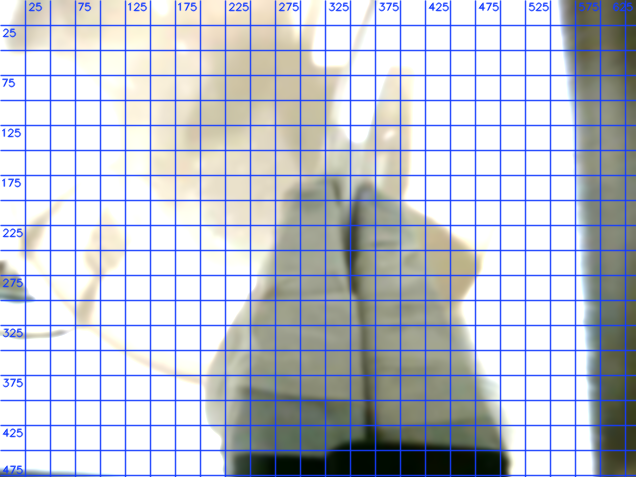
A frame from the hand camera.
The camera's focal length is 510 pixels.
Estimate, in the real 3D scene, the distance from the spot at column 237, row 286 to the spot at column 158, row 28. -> 11.4 cm
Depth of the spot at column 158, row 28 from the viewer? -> 19.3 cm
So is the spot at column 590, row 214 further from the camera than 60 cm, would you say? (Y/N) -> N
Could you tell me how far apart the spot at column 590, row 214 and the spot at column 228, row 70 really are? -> 18.6 cm
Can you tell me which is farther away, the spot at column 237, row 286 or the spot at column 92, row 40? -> The spot at column 237, row 286
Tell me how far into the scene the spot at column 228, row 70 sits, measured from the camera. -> 20.5 cm
